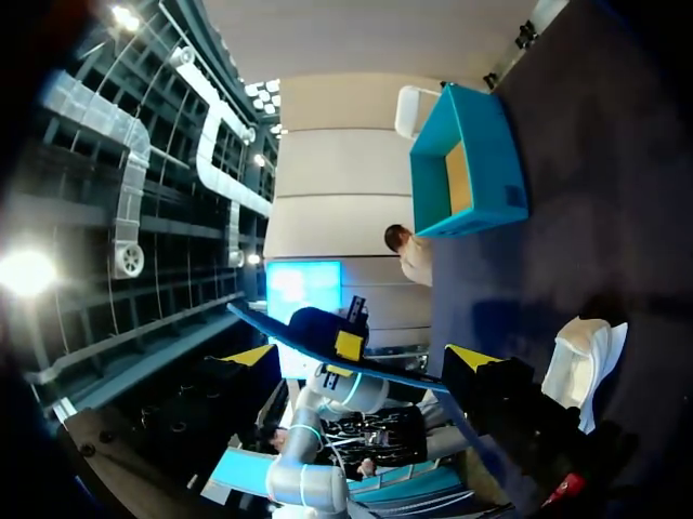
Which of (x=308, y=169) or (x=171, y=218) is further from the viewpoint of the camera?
(x=171, y=218)

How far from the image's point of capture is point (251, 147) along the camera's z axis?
204.96 inches

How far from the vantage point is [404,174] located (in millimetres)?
2194

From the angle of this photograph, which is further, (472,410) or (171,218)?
(171,218)

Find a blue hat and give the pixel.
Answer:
(292, 337)

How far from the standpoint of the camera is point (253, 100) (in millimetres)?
4092

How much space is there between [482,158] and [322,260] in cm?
167.0

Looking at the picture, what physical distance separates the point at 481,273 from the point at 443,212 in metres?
0.26

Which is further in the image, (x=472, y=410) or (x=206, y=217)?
(x=206, y=217)

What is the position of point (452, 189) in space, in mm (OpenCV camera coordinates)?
(299, -254, 688)

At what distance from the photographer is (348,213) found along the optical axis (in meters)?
2.10

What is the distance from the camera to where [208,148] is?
11.056ft

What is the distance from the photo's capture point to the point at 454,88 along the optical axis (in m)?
0.34

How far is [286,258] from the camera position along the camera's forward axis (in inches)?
75.21

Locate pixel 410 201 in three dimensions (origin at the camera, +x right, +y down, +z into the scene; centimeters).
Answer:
(48.9, -64.6, 219.4)

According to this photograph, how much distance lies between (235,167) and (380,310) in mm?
5482

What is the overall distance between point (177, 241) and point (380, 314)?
4426 millimetres

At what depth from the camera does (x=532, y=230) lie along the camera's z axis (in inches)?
13.73
